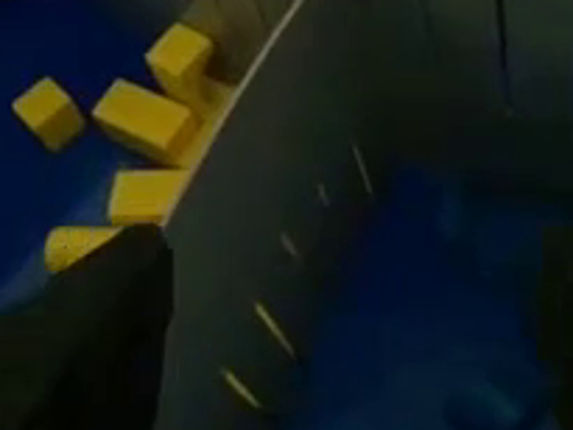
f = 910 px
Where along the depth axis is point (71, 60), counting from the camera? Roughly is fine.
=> 0.60 meters
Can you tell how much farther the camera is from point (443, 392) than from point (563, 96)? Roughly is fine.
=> 0.07 meters
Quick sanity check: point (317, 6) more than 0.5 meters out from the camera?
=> no
